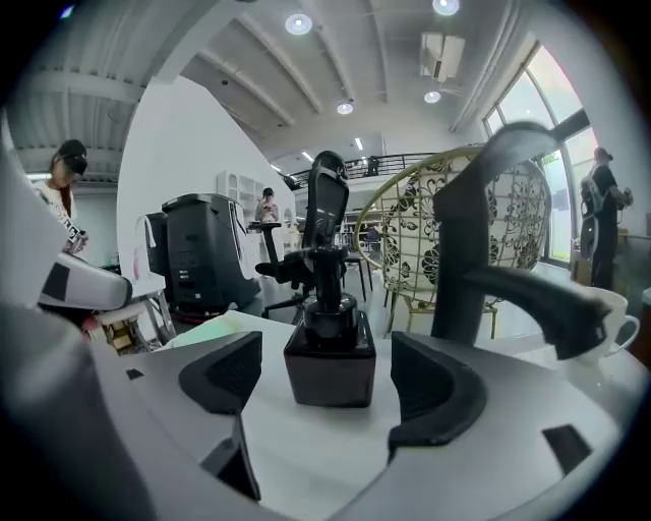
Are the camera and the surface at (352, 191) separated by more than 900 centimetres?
No.
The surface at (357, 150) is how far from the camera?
The camera is 475.6 centimetres from the surface at (357, 150).
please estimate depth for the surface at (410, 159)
420.3 centimetres, roughly.
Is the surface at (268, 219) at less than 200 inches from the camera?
Yes.
